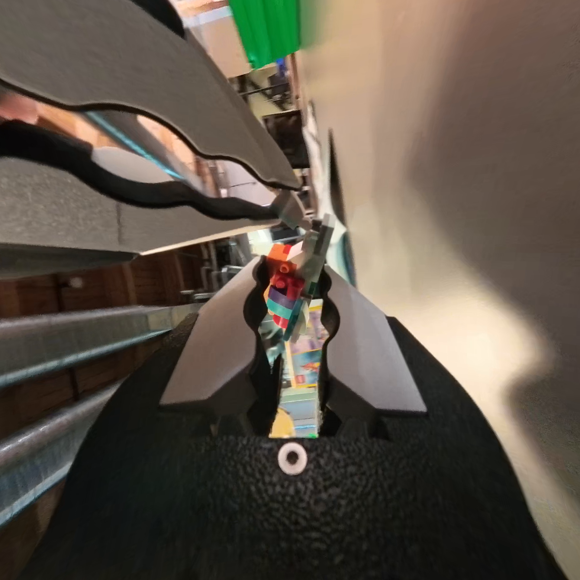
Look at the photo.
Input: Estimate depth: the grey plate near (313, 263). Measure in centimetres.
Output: 12.4 centimetres
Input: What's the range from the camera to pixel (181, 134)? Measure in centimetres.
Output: 7.1 centimetres
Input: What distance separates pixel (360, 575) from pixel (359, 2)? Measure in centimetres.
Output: 22.4 centimetres
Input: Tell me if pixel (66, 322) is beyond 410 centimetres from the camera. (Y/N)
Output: N
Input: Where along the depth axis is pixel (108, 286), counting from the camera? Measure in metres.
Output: 3.140 metres
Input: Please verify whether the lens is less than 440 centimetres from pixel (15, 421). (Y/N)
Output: Y
